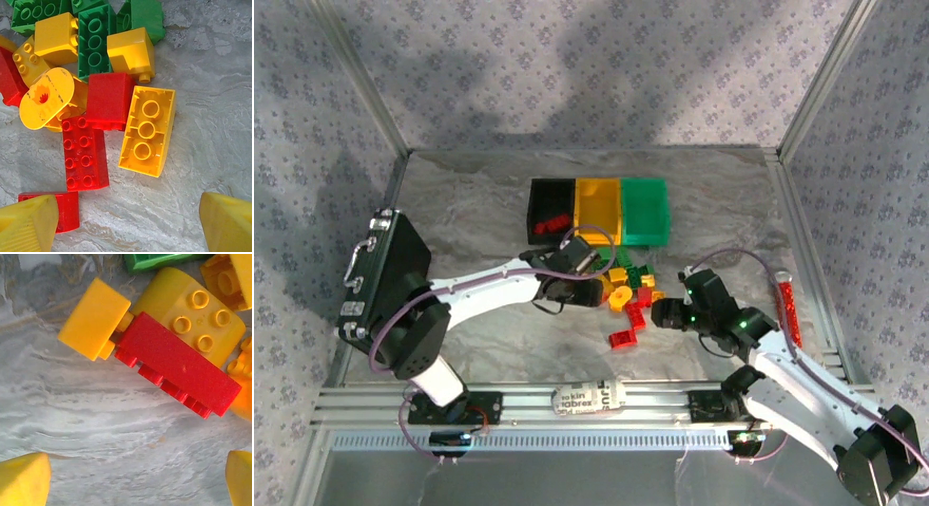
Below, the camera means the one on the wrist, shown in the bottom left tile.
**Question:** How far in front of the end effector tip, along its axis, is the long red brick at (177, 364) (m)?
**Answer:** 0.038

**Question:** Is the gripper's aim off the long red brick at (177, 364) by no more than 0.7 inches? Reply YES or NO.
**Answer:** NO

